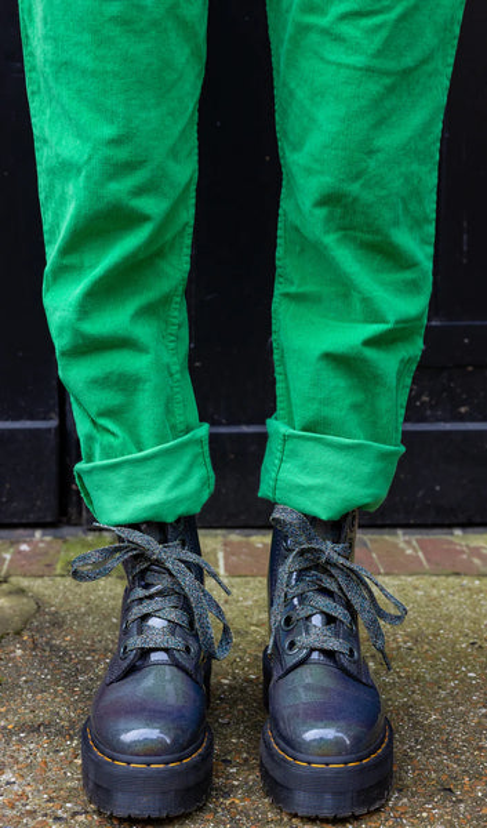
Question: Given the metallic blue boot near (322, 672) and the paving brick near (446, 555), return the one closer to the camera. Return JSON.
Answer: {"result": "metallic blue boot"}

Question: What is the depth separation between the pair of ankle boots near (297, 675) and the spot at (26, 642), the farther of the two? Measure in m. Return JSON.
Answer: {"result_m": 0.25}

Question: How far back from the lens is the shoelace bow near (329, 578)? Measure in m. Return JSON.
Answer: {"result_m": 1.29}

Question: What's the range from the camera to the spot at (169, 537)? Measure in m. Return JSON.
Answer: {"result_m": 1.29}

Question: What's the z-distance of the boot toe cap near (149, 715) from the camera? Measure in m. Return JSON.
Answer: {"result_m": 1.19}

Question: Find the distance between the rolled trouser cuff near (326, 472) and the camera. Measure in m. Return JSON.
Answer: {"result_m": 1.27}

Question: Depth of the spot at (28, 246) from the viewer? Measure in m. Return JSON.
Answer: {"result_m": 1.74}

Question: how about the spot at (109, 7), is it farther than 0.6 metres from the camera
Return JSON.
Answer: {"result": true}

